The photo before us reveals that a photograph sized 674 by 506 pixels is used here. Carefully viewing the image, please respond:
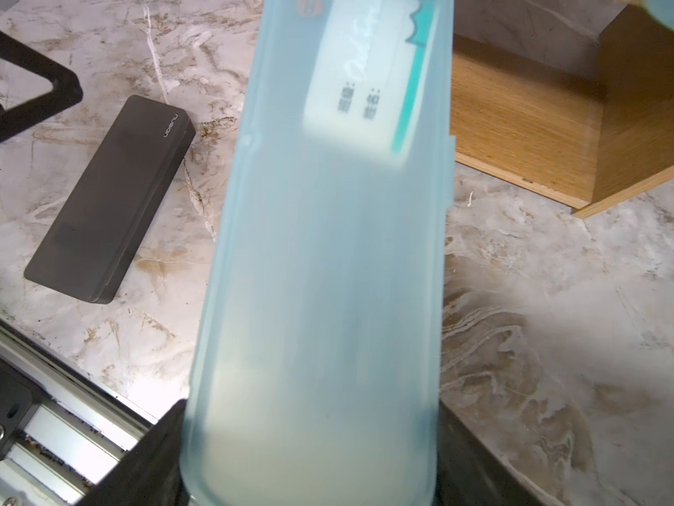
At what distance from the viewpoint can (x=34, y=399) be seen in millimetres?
211

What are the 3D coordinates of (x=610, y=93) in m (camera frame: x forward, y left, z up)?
(0.335, -0.291, 0.159)

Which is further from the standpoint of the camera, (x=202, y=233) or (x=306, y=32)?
(x=202, y=233)

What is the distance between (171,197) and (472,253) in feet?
1.02

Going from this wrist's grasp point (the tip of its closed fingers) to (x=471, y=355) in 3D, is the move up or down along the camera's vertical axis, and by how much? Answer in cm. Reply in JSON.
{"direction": "down", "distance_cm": 3.5}

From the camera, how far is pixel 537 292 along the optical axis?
29.1cm

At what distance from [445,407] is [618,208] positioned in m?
0.36

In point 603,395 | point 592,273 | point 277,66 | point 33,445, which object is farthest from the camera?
point 592,273

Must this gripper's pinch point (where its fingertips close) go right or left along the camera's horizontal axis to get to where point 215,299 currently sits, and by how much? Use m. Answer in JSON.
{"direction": "left", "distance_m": 0.025}

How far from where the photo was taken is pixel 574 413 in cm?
26.3

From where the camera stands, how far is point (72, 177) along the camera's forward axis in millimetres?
275

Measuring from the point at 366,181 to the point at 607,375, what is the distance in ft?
1.04

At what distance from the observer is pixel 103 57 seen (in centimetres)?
32.1

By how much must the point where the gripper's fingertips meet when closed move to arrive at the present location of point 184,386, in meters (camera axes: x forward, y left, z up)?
(0.138, 0.123, -0.057)

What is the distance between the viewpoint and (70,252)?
22.8cm

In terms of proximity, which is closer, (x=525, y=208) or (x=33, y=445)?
(x=33, y=445)

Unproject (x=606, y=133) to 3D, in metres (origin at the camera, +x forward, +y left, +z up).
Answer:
(0.313, -0.268, 0.112)

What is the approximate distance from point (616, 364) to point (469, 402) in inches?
5.49

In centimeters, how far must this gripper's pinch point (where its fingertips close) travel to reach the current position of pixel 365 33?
12.5

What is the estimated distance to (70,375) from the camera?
0.23m

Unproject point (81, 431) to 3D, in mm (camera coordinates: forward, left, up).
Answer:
(217, 215, -139)

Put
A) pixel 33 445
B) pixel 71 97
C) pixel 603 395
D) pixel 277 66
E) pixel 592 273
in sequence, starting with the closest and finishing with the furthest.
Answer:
pixel 277 66 → pixel 71 97 → pixel 33 445 → pixel 603 395 → pixel 592 273

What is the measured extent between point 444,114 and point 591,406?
29.6 cm

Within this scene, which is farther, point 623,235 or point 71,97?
point 623,235

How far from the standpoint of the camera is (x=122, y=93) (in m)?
0.31

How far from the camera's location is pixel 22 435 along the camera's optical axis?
0.21m

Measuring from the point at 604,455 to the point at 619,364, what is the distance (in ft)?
0.24
